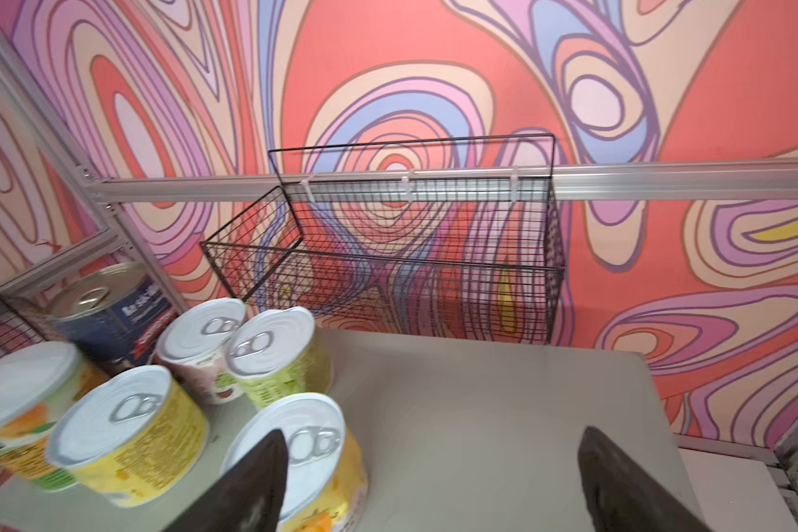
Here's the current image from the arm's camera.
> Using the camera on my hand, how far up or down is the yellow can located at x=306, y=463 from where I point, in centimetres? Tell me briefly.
That's 9.8 cm down, gripper frame.
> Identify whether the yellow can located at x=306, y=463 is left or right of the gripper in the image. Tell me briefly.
Left, as far as I can tell.
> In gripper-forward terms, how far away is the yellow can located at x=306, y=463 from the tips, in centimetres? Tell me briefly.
5.9 cm or so.
